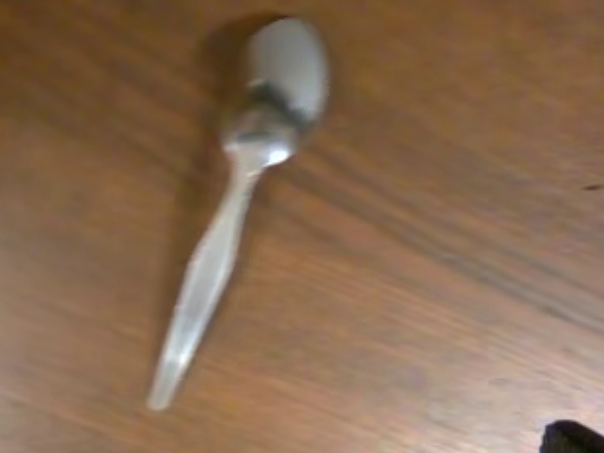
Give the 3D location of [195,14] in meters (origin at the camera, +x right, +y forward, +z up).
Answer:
(-0.031, 0.180, 0.060)

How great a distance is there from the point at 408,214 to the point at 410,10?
6.0 centimetres

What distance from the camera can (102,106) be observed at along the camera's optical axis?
7.40 inches

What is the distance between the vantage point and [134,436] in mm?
228

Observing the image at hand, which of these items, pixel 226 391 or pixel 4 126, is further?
pixel 226 391

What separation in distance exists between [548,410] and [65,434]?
172mm

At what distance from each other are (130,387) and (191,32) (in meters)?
0.123

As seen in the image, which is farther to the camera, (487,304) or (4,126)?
(487,304)

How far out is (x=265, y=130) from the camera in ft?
0.579

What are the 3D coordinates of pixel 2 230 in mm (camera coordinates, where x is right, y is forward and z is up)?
(-98, 200, -1)

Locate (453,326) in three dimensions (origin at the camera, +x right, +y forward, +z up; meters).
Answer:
(0.049, 0.215, -0.033)

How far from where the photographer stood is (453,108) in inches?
7.52

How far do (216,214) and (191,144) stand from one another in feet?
0.078

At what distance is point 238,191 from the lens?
7.17 inches

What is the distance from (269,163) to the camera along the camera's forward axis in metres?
0.181

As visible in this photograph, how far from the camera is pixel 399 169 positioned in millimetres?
197

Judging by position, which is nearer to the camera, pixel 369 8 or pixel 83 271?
pixel 369 8

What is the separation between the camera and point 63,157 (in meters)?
0.193

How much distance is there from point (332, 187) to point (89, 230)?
7.9 centimetres

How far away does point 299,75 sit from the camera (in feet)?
0.591

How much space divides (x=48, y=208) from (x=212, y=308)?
0.206 ft
